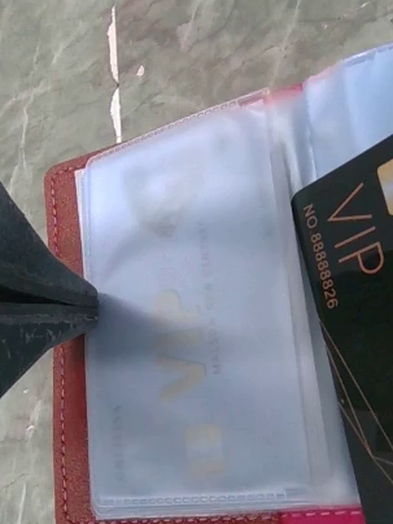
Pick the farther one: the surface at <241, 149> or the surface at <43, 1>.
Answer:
The surface at <43, 1>.
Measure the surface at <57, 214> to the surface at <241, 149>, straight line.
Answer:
2 inches.
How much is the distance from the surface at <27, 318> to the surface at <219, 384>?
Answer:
2 inches.
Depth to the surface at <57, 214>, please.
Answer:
6 inches.
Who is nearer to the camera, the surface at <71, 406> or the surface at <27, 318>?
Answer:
The surface at <27, 318>.
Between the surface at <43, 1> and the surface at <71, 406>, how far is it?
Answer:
5 inches.
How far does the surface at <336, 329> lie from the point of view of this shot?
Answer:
5 inches.
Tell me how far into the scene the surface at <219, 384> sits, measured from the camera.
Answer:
5 inches.
